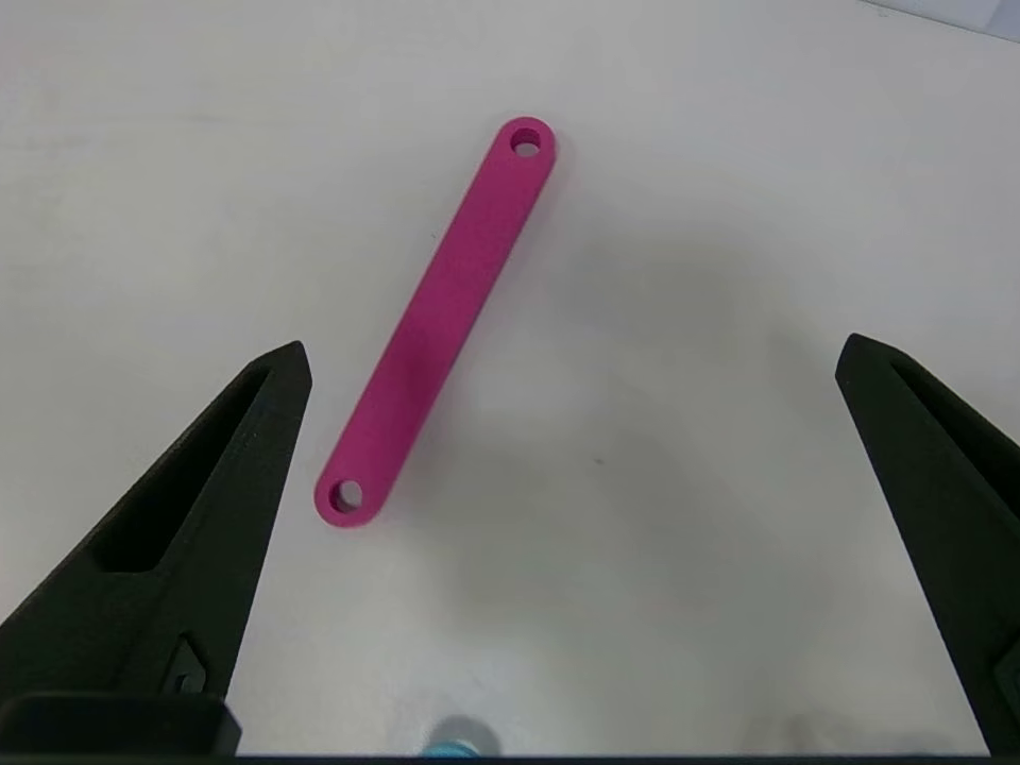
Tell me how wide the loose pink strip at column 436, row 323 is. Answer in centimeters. 1.9 cm
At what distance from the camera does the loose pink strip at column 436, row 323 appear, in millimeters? 191 mm
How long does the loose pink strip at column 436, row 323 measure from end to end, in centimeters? 12.8 cm
